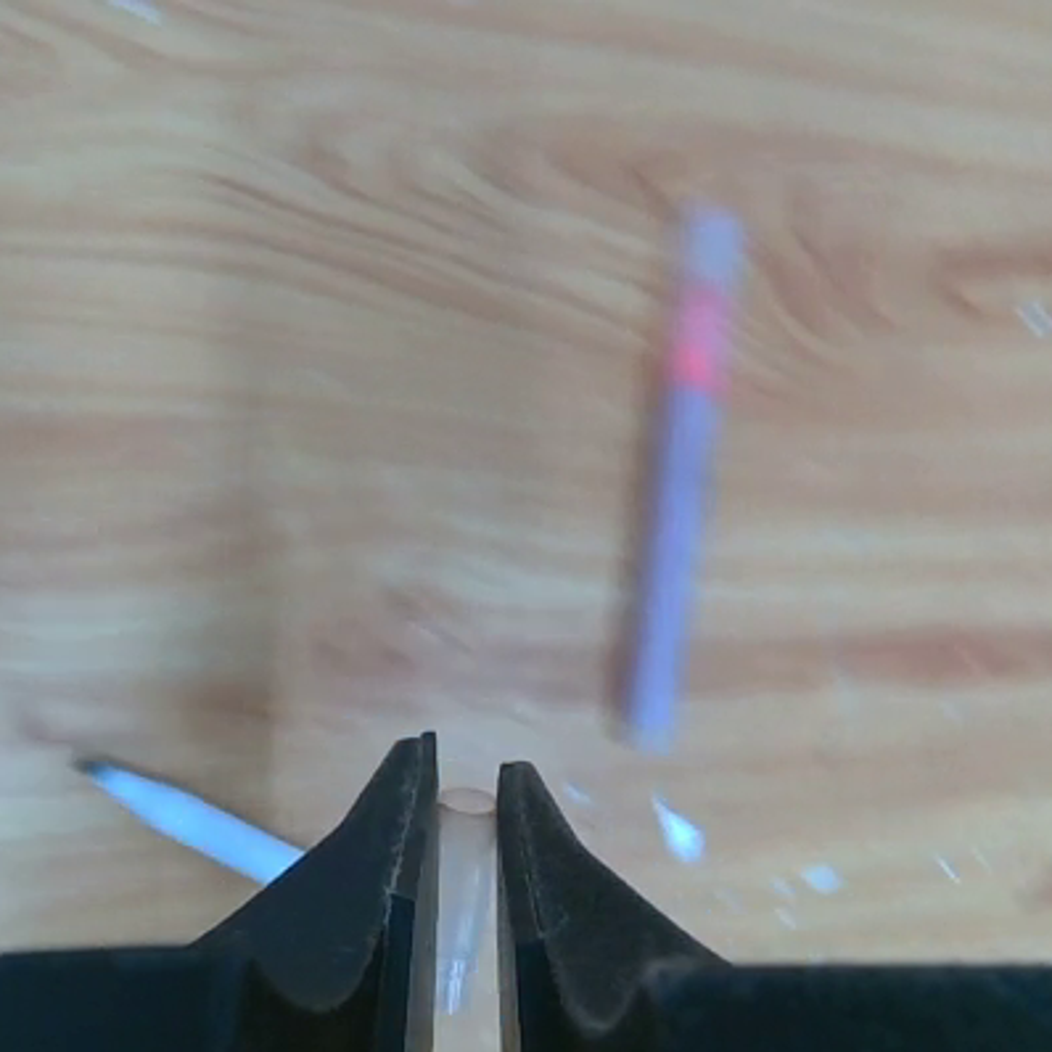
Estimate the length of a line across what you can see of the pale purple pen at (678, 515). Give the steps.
Real span ≈ 12.2 cm
Opposite edges: (649, 749), (718, 209)
Span in the image = √((718 − 649)² + (749 − 209)²) = 544 px
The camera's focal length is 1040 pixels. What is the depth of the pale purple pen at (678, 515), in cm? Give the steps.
Depth = focal length × real span ÷ span in the image = 1040 × 12.2 ÷ 544 = 23.3 cm
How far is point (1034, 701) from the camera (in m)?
0.269
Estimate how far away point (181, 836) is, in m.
0.204
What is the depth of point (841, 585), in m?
0.250
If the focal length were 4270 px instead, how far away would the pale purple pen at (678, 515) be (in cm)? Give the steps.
Depth = focal length × real span ÷ span in the image = 4270 × 12.2 ÷ 544 = 95.8 cm
